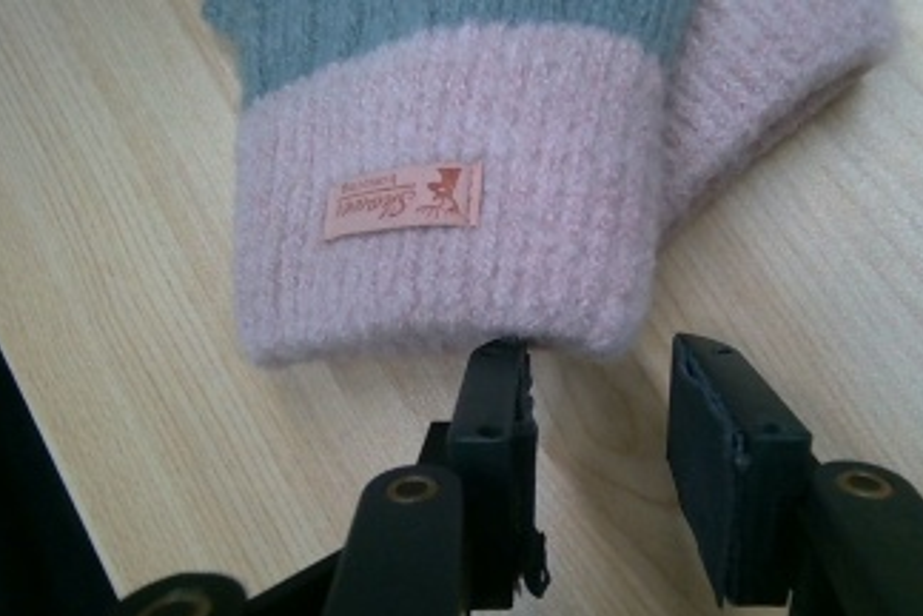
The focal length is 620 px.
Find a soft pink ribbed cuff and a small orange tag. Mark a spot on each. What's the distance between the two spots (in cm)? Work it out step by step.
Soft pink ribbed cuff: pixel (531, 101), depth ~ 10.6 cm
Small orange tag: pixel (440, 206), depth ~ 10.6 cm
Difference across the image ~ 2.4 cm
Depth difference = 10.6 - 10.6 = 0.0 cm
Distance = sqrt(difference across the image**2 + depth difference**2) = sqrt(2.4**2 + 0.0**2) = 2.4 cm
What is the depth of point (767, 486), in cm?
7.0
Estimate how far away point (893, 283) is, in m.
0.113
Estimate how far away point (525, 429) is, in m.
0.075
